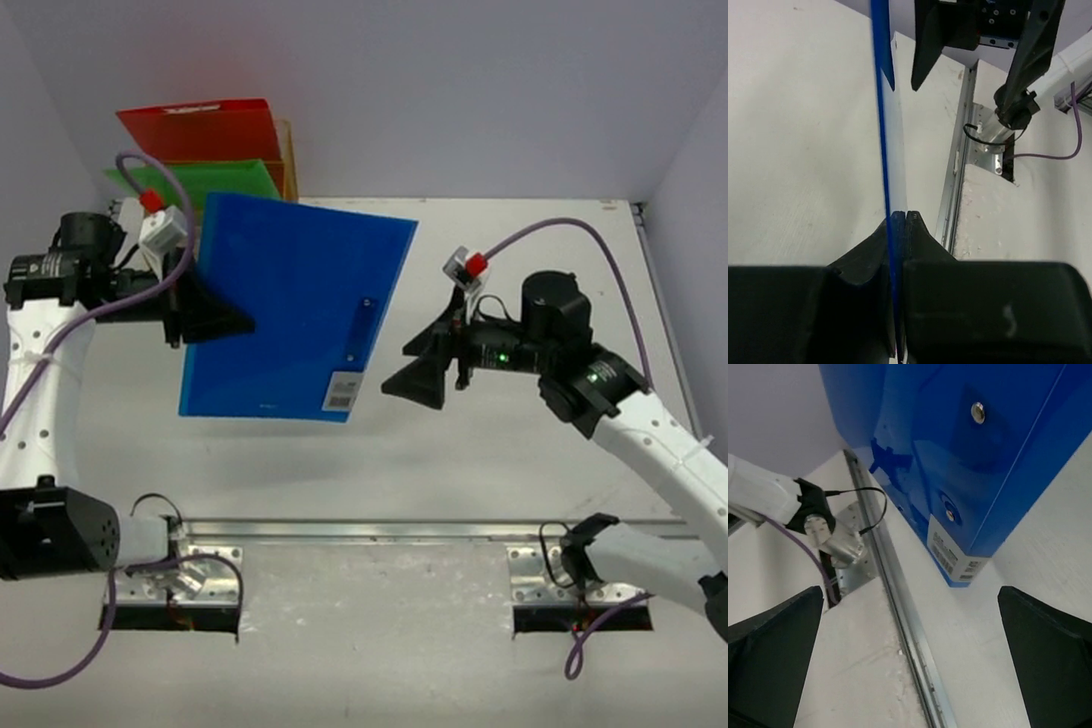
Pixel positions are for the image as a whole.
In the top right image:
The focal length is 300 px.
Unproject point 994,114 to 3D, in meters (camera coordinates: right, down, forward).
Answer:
(0.190, -0.152, 0.661)

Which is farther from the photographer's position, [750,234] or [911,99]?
[911,99]

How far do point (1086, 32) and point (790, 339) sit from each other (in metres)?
0.937

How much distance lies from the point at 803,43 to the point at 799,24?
0.207 ft

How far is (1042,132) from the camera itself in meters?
0.805

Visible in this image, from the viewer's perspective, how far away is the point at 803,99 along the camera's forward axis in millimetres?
573

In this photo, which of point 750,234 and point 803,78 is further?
point 803,78

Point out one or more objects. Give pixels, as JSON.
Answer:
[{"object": "folder", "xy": [881, 114]}]

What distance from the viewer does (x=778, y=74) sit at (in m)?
0.578

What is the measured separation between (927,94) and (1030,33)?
477 millimetres

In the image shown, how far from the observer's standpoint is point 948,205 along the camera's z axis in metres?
0.580

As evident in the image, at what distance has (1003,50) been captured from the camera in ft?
2.744

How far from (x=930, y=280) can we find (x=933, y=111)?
68.3 cm

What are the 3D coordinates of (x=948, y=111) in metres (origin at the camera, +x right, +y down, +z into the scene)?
(0.092, -0.168, 0.709)

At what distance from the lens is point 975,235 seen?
560mm

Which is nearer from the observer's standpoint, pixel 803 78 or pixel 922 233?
pixel 922 233

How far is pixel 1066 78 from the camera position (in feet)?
1.729

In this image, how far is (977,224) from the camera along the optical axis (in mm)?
574
